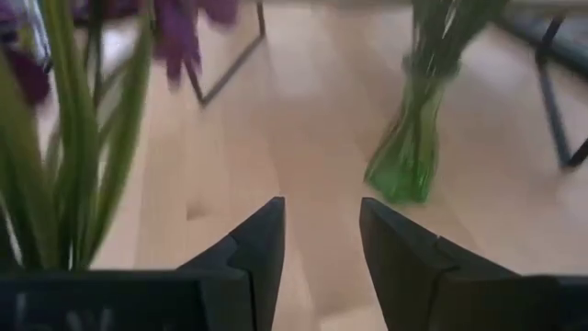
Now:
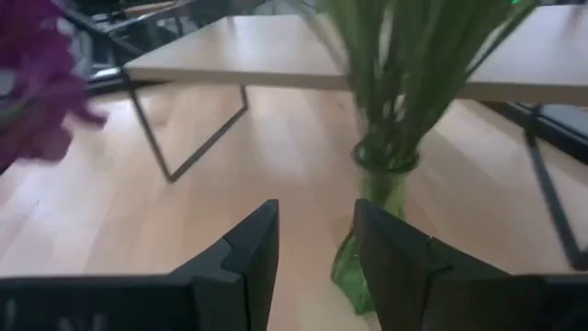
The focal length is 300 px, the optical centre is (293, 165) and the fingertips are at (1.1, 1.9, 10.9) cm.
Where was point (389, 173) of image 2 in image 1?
[431, 80]
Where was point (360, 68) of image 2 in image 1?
out of view
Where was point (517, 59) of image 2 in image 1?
out of view
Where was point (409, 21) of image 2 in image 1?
out of view
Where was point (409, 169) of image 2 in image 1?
[451, 75]
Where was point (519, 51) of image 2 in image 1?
out of view
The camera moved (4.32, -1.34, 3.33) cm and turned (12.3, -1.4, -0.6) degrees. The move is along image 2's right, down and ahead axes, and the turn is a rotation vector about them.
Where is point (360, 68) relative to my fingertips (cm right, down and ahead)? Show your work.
Same point in image 1: out of view, so can't triangulate
Estimated depth ≈ 14.2 cm
Right of the camera = (x - centre x) × depth / focal length = (360 - 293) × 14.2 / 300 = 3.2 cm
Down from the camera = (y - centre y) × depth / focal length = (68 - 165) × 14.2 / 300 = -4.6 cm
From the fingertips = (right, down, depth) - fingertips = (3.2, -4.6, 14.2) - (1.1, 1.9, 10.9) = (2.1, -6.5, 3.3) cm
Is that point where the fingertips would close? no
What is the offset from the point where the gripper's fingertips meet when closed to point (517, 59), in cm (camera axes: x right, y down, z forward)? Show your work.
Same point in image 1: out of view, so can't triangulate
Estimated depth ≈ 19.6 cm
Right of the camera ≈ 14.9 cm
Down from the camera ≈ -7.0 cm
From the fingertips = (right, down, depth) - fingertips = (14.9, -7.0, 19.6) - (1.1, 1.9, 10.9) = (13.8, -8.9, 8.7) cm
Is that point where the fingertips would close? no
